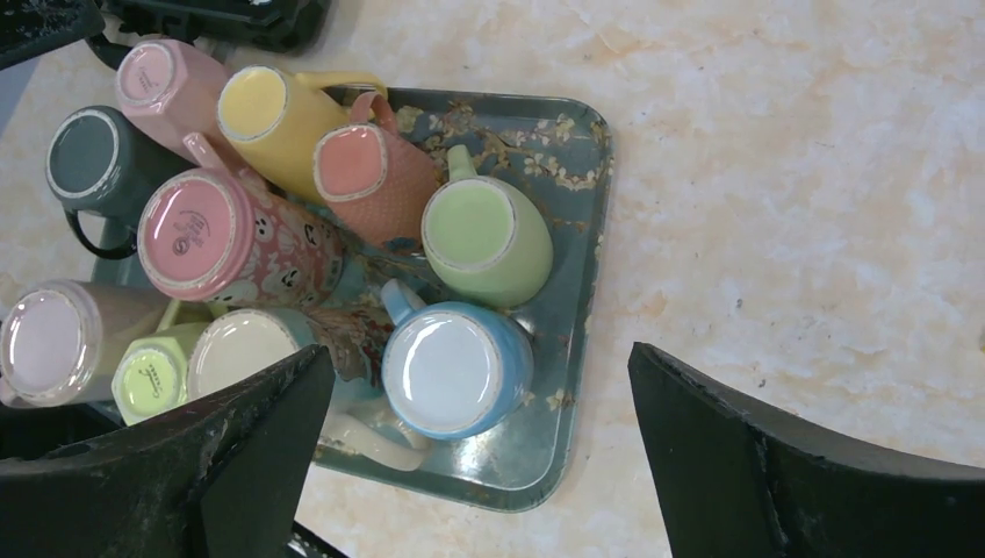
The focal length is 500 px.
If a grasp were aimed at the exact centre of this view, on which side of the gripper would the yellow mug at (278,113) be, right or left?
left
To keep clear of the handle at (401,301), should the operator jog the gripper to the right or left, as seen in the camera image?
right
The gripper is over the blue mug at (457,355) and must go to the yellow mug at (278,113). Which way across the image should it move, right or left?
left
Measuring the gap starting at the handle and ending at the gripper, which direction would the ruler point, from the camera's view, left or right?
right
